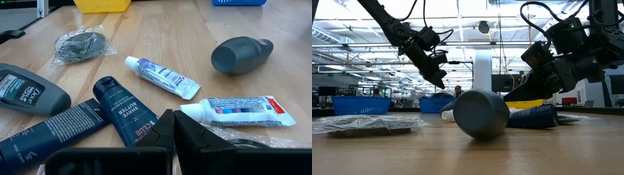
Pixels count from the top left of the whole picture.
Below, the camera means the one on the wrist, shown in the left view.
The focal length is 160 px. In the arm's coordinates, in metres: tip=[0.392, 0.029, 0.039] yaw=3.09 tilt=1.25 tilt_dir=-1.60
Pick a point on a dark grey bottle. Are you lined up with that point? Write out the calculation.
Dark grey bottle: pixel (242, 53)
Spot straight below the gripper: (172, 150)
Gap right in the image ≈ 0.084 m
Gap up in the image ≈ 0.088 m
Image right, in the arm's axes = (cos(yaw), sin(yaw)) = (cos(3.09), sin(3.09)) = (-0.999, 0.052)
Image up, in the arm's axes = (-sin(yaw), cos(yaw)) = (-0.052, -0.999)
Move = gap right · image right + gap up · image up = 0.084 · (-0.999, 0.052) + 0.088 · (-0.052, -0.999) = (-0.088, -0.084) m
New position = tip + move = (0.392, 0.029) + (-0.088, -0.084) = (0.304, -0.055) m
Distance to move = √((-0.088)² + (-0.084)²) = 0.122 m
Lined up (within 0.02 m)? 0.122 ≥ 0.02, so no
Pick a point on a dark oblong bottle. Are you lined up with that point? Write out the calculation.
Dark oblong bottle: pixel (29, 95)
Spot straight below the gripper: (172, 150)
Gap right in the image ≈ -0.143 m
Gap up in the image ≈ 0.049 m
Image right, in the arm's axes = (cos(yaw), sin(yaw)) = (cos(3.09), sin(3.09)) = (-0.999, 0.052)
Image up, in the arm's axes = (-sin(yaw), cos(yaw)) = (-0.052, -0.999)
Move = gap right · image right + gap up · image up = -0.143 · (-0.999, 0.052) + 0.049 · (-0.052, -0.999) = (0.140, -0.056) m
New position = tip + move = (0.392, 0.029) + (0.140, -0.056) = (0.532, -0.027) m
Distance to move = √(0.140² + (-0.056)²) = 0.151 m
Lined up (within 0.02 m)? 0.151 ≥ 0.02, so no
